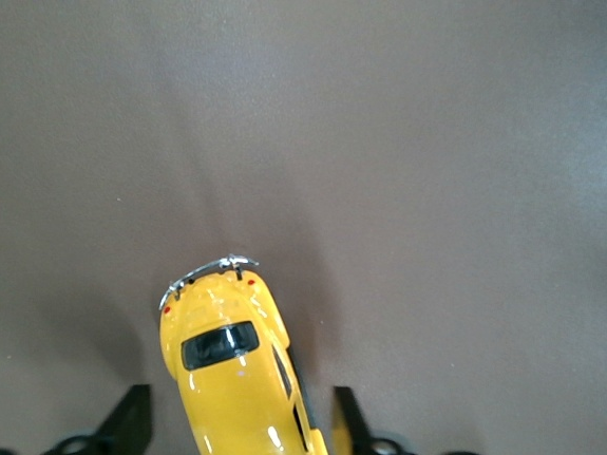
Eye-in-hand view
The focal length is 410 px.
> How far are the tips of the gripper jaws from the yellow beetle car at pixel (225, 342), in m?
approx. 0.040 m
